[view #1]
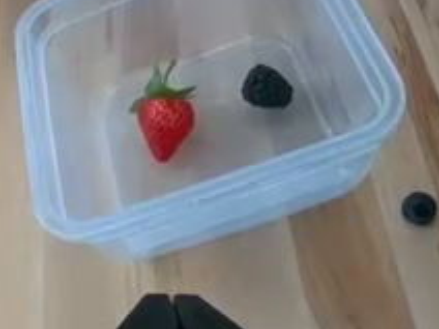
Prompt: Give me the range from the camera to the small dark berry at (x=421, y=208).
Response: 0.326 m

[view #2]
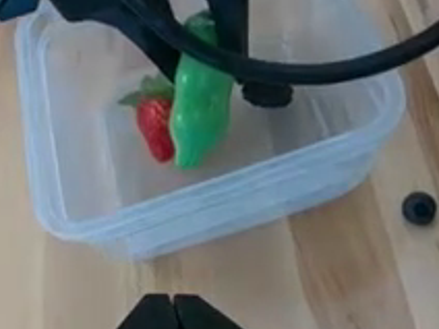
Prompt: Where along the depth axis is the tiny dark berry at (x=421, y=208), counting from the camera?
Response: 0.326 m

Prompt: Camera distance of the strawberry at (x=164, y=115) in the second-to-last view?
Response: 0.362 m

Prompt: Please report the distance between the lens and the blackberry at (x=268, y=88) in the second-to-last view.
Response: 0.371 m

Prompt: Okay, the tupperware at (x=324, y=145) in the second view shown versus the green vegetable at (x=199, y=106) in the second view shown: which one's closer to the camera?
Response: the tupperware

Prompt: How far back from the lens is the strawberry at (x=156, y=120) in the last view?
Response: 0.365 m

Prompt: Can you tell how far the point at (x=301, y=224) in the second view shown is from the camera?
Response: 0.337 m

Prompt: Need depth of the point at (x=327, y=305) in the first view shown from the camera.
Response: 0.309 m

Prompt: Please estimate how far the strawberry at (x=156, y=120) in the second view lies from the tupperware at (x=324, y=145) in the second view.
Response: 0.110 m

